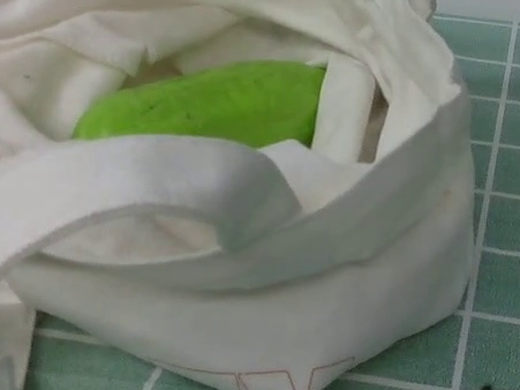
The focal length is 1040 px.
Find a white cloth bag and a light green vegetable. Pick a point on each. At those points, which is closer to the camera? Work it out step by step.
White cloth bag: at (243, 260), depth: about 29.0 cm
Light green vegetable: at (243, 102), depth: about 41.5 cm
Comparison: 29.0 < 41.5
Closer: white cloth bag
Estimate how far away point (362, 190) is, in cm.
30.5
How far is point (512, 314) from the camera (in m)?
0.40
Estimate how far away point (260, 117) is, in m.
0.42
